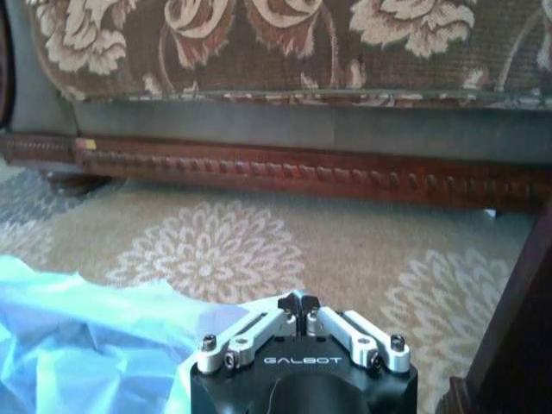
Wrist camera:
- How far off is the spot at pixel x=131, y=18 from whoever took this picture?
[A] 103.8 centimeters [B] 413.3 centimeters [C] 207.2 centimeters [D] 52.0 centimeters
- [D]
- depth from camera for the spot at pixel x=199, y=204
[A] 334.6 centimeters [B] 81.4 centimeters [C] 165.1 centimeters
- [B]
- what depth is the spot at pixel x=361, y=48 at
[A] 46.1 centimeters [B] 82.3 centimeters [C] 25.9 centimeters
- [A]
